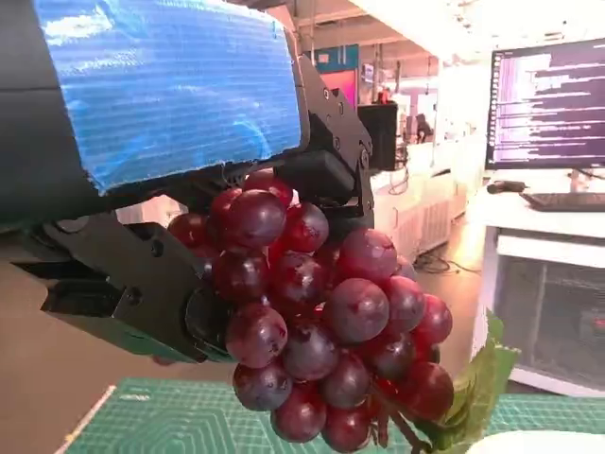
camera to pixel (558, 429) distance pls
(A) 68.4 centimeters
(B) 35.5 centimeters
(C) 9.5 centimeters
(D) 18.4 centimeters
(B)
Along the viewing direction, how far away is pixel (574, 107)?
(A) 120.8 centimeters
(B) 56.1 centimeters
(A)
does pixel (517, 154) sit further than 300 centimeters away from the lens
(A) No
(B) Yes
(A)
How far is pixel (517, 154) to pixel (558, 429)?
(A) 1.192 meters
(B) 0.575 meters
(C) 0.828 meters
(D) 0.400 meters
(A)
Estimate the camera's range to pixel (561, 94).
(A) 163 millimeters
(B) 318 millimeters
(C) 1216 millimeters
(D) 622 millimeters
(C)
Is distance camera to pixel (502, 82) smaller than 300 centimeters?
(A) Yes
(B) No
(A)
